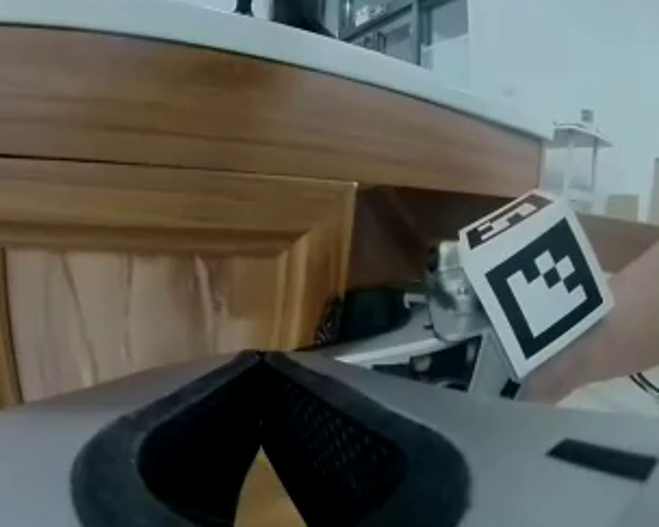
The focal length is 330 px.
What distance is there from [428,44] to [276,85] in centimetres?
394.4

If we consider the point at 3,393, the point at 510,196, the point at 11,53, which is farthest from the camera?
the point at 510,196

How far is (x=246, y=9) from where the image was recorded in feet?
1.304

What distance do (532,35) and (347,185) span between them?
9.371ft

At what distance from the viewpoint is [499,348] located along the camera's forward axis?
16.3cm

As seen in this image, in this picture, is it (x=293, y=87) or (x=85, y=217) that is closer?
(x=85, y=217)

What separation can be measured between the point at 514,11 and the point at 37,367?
3227 millimetres

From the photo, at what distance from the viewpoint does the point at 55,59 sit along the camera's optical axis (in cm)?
10.9

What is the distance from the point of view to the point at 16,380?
0.496ft

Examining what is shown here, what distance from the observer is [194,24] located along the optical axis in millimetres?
141

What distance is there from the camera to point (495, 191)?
33.0 cm

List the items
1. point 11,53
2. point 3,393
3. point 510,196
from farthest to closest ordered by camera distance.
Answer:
point 510,196 > point 3,393 > point 11,53

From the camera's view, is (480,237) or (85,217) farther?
(480,237)

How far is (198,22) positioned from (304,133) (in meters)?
0.095

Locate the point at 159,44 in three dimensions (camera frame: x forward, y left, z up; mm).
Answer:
(136, 91, 119)

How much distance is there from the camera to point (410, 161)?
0.831 ft

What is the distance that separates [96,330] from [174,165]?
114 mm

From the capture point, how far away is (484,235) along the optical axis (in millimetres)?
187

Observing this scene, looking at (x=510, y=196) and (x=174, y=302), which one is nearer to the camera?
(x=174, y=302)

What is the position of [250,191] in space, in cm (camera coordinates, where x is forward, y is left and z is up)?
(19.1, 4.8, 4.3)

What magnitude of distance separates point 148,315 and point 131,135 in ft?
0.364

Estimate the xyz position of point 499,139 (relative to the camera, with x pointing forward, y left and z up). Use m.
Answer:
(0.312, -0.179, 0.118)

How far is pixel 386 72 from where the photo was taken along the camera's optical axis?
0.711 ft
